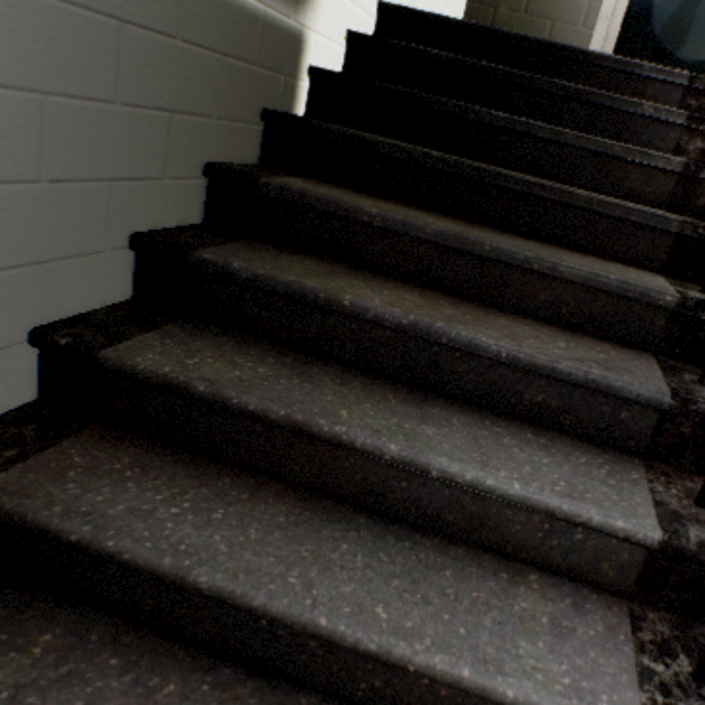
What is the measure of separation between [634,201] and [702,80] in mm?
778

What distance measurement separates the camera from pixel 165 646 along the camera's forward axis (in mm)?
1128

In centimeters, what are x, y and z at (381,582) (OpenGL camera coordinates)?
(6, -41, -110)

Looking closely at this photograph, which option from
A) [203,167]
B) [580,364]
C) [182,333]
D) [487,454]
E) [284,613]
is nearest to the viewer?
[284,613]

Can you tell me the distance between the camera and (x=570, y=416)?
140cm

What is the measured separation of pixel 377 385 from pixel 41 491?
698 mm

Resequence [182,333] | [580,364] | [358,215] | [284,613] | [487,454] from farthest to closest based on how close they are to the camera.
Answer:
[358,215] > [182,333] > [580,364] > [487,454] > [284,613]

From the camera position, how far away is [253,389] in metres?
1.33

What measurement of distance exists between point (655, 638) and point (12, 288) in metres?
1.41

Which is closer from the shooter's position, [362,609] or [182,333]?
[362,609]

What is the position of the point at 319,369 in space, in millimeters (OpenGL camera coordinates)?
(-69, -42, -1496)

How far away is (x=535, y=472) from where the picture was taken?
47.8 inches

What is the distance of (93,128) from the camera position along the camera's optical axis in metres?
1.40

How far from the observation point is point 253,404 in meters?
1.28

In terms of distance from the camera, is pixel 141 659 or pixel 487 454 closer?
pixel 141 659

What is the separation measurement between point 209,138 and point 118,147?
0.38 m

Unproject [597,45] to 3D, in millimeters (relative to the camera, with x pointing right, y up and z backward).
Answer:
(1645, 2045, -3949)

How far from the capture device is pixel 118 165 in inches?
59.4

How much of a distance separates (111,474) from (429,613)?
0.67m

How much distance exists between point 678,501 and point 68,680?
3.78 ft

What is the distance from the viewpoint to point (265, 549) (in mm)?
1137

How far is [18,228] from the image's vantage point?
1.30m

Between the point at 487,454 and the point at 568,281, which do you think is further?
the point at 568,281
